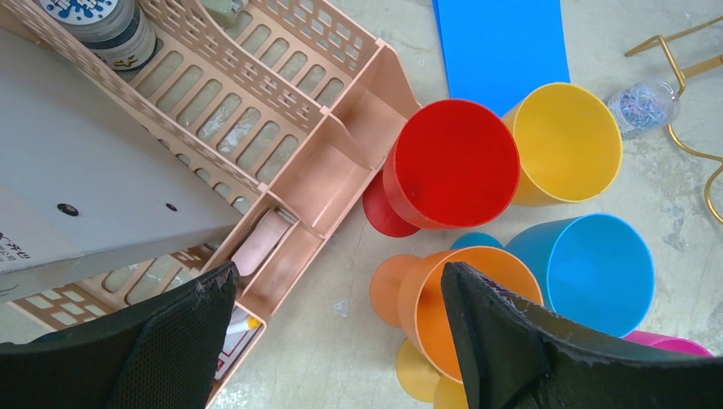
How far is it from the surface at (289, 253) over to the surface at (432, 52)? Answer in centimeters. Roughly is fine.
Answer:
Somewhere around 28 cm.
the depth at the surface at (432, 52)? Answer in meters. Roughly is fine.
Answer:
That's 0.42 m.
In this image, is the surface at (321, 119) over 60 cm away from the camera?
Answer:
No
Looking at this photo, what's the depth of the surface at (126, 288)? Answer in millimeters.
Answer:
Roughly 330 mm.
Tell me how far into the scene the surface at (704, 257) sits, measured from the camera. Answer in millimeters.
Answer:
It's about 453 mm away.
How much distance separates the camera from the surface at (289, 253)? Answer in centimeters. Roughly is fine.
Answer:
It's about 34 cm away.
